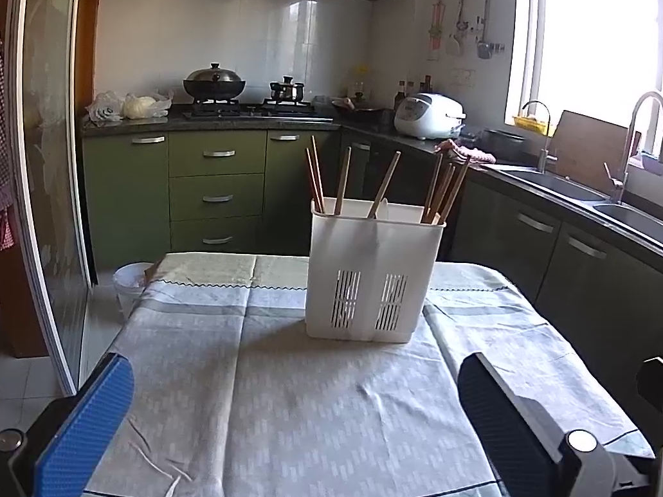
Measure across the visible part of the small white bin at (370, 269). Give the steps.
Actual size ≈ 13.7 cm
Edges: (309, 266), (430, 275)
Size in pixels = √((430 - 309)² + (275 - 266)²) = 121 px
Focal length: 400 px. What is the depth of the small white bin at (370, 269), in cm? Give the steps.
Depth = focal length × actual size / size in pixels = 400 × 13.7 / 121 = 45.3 cm
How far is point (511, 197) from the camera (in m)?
1.060
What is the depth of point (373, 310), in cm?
44.6
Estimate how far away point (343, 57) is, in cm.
236.7
